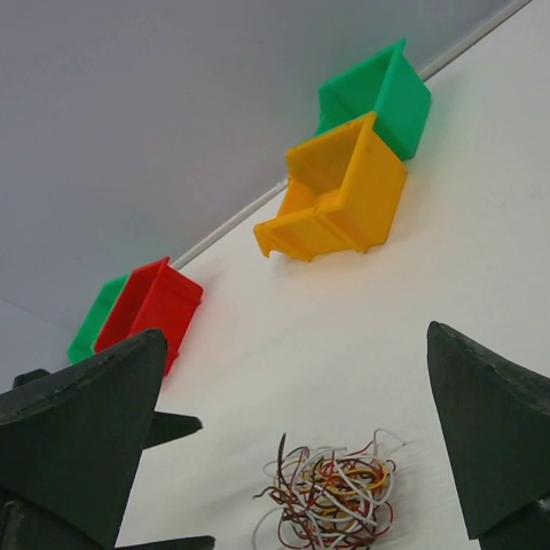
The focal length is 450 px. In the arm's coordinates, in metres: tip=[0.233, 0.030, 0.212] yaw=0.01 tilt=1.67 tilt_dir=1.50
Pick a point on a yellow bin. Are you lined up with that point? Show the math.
Yellow bin: at (355, 157)
Going straight down, the gripper lands at: (540, 507)
Offset right in the image ≈ -0.028 m
Offset up in the image ≈ 0.303 m
Image right, in the arm's axes = (cos(yaw), sin(yaw)) = (cos(0.01), sin(0.01)) = (1.000, 0.010)
Image up, in the arm's axes = (-sin(yaw), cos(yaw)) = (-0.010, 1.000)
Move = offset right · image right + offset up · image up = -0.028 · (1.000, 0.010) + 0.303 · (-0.010, 1.000) = (-0.031, 0.303) m
Target = tip + move = (0.233, 0.030) + (-0.031, 0.303) = (0.202, 0.333) m
Length of the move = √((-0.031)² + 0.303²) = 0.305 m
Lined up (within 0.02 m)? 0.305 ≥ 0.02, so no
